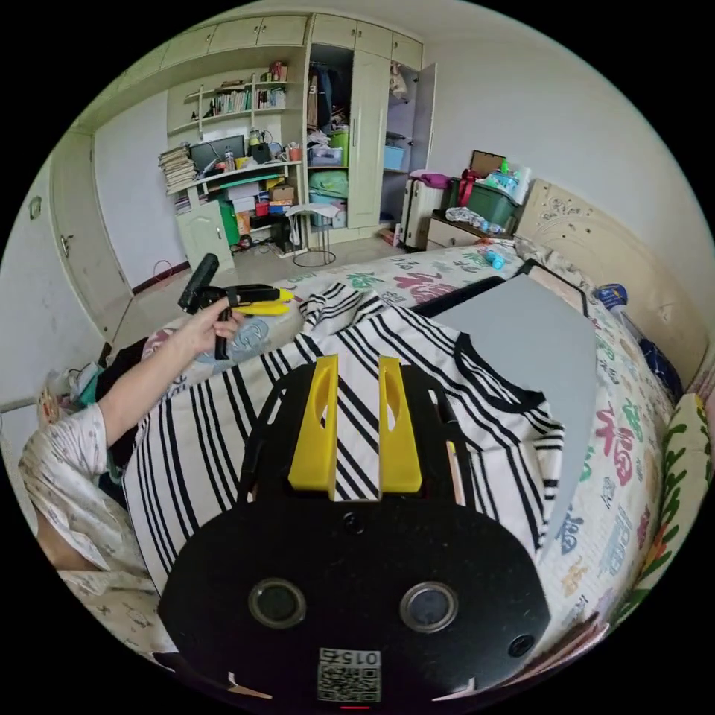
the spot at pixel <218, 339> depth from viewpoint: 30 centimetres
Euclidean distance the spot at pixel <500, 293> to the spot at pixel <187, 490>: 85 centimetres
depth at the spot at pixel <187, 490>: 18 centimetres
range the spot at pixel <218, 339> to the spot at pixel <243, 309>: 6 centimetres
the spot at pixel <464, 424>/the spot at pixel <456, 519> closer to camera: the spot at pixel <456, 519>
